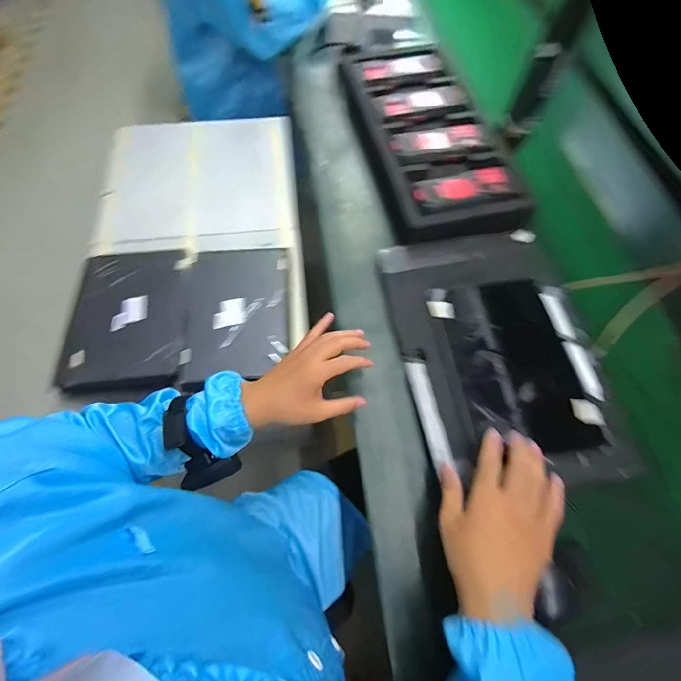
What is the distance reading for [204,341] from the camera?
58.0 centimetres

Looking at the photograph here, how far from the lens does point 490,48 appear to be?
153.9cm

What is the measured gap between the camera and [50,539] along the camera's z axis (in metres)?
0.203

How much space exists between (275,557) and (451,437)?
275 mm

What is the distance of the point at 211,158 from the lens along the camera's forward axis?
0.915 metres

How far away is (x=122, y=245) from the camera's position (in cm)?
74.9

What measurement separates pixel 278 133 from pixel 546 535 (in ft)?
3.230

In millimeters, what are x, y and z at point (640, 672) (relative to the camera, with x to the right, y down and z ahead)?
(317, 352, 370)

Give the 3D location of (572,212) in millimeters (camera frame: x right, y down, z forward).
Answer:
(465, -257, 700)

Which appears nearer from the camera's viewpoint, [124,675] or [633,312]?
[124,675]

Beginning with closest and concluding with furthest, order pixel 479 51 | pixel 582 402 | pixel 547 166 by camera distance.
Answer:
pixel 582 402 → pixel 547 166 → pixel 479 51

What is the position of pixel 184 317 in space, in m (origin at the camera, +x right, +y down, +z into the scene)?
(-0.266, -0.039, 0.597)

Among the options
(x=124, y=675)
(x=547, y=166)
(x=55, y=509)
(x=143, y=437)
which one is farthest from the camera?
(x=547, y=166)

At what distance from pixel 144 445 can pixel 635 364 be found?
2.649ft

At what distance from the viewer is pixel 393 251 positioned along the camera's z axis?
1.889ft

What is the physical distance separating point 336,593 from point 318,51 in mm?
1085

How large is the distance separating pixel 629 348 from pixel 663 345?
4.6 cm

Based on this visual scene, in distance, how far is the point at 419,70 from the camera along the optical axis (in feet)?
2.380

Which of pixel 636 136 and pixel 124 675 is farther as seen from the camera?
pixel 636 136

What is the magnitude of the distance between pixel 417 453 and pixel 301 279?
0.401 m

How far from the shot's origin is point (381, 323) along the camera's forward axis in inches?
21.37

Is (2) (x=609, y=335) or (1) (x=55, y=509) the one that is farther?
(2) (x=609, y=335)

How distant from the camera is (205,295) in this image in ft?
2.012
